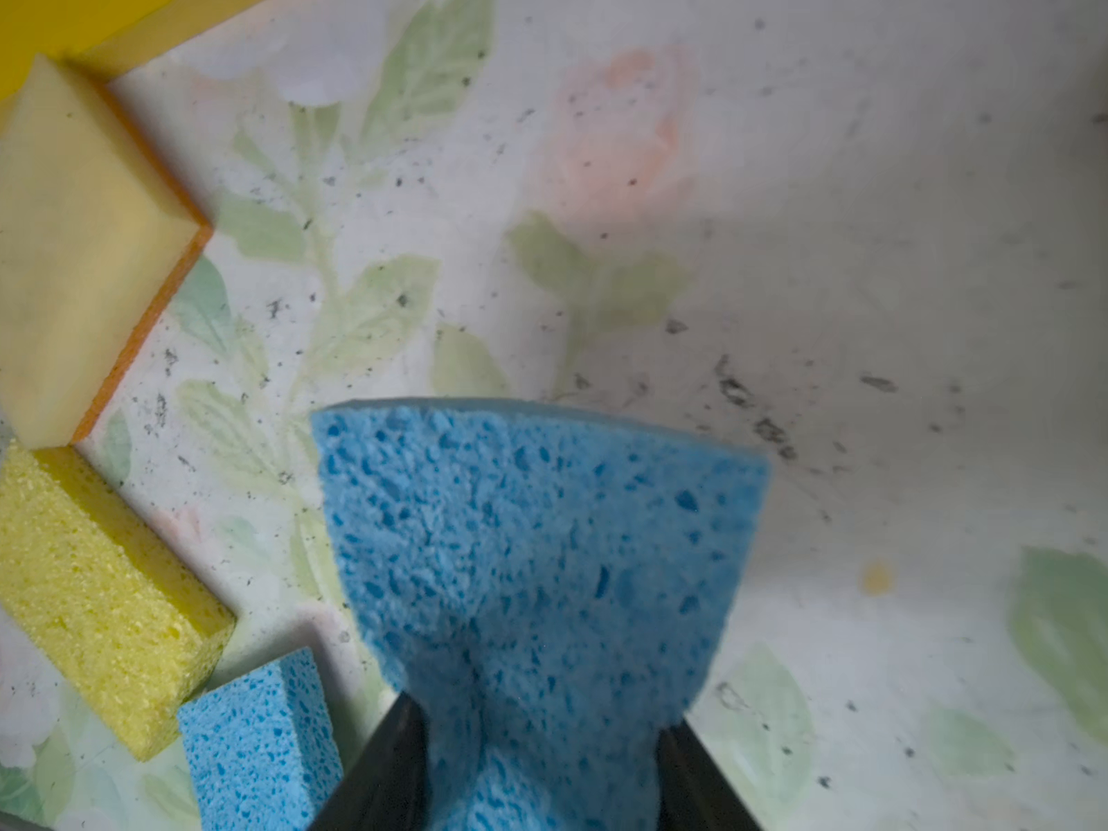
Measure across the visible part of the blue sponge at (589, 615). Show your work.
Actual size ≈ 6.2 cm
Opposite edges: (356, 615), (726, 615)
Size in the image = 726 − 356 = 370 px
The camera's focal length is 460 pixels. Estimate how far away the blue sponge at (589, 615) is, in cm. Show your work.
Distance = focal length × actual size ÷ size in the image = 460 × 6.2 ÷ 370 = 7.7 cm
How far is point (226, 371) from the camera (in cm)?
17.6
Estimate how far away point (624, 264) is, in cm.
13.0
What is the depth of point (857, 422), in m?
0.120
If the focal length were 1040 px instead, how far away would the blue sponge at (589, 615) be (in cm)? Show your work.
Distance = focal length × actual size ÷ size in the image = 1040 × 6.2 ÷ 370 = 17.4 cm
